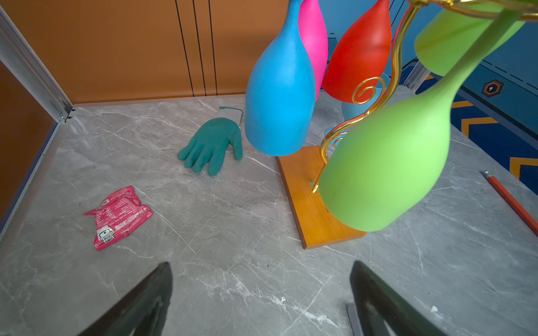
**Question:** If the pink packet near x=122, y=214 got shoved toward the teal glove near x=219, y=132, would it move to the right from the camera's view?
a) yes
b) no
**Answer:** a

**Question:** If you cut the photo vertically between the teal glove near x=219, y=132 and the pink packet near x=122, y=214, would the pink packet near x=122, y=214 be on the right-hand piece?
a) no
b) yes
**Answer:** a

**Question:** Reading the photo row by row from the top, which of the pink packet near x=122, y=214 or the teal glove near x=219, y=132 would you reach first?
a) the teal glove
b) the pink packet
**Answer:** a

